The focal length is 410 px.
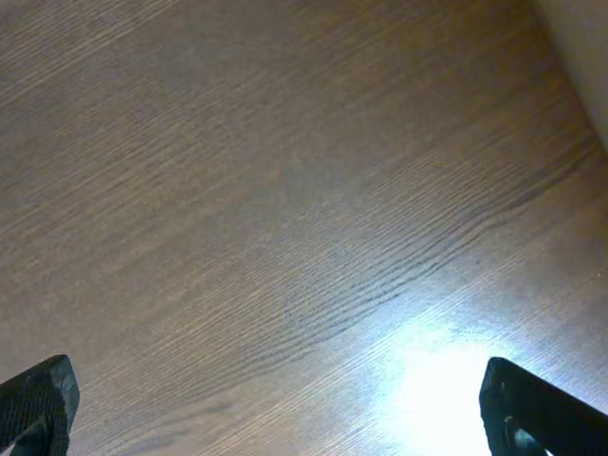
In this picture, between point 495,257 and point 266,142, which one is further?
point 495,257

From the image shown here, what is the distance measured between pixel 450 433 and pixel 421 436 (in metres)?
0.025

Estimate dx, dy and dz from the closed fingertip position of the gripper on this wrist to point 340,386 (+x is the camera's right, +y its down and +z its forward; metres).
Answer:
(0.034, 0.091, 0.231)

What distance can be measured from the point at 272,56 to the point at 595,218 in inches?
11.74

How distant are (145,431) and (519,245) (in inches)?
13.02

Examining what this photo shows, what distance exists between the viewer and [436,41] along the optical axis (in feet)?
1.067

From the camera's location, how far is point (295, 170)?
0.311 m

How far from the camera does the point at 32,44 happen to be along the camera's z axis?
0.276 meters

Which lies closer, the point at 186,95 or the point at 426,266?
the point at 186,95

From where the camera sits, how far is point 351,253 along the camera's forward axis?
322 millimetres

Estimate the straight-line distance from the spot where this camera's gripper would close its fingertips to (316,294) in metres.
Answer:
0.225

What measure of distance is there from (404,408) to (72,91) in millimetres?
350

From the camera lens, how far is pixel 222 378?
12.21 inches

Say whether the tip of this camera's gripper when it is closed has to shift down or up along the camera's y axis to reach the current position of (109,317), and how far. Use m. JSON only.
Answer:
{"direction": "down", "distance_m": 0.031}

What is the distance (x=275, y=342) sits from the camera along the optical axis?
1.035 feet

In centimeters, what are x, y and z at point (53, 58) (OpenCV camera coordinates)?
(-17.7, -12.0, 27.8)

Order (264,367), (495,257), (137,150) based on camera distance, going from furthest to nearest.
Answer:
(495,257) > (264,367) > (137,150)

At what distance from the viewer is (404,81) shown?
12.70 inches

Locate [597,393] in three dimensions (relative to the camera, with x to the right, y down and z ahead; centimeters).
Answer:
(25.2, 14.2, 36.6)

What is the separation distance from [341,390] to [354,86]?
9.32 inches

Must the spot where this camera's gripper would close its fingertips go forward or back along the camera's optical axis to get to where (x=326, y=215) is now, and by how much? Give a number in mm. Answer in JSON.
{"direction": "forward", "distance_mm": 222}

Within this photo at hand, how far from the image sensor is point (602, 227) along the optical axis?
35.8 centimetres

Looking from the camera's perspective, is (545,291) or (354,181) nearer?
(354,181)

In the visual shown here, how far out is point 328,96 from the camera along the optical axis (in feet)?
1.027

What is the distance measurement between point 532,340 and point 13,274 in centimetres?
41.0

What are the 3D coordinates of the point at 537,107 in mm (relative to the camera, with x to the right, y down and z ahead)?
(189, -98, 342)

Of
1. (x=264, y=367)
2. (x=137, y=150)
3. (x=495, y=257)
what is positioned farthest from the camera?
(x=495, y=257)
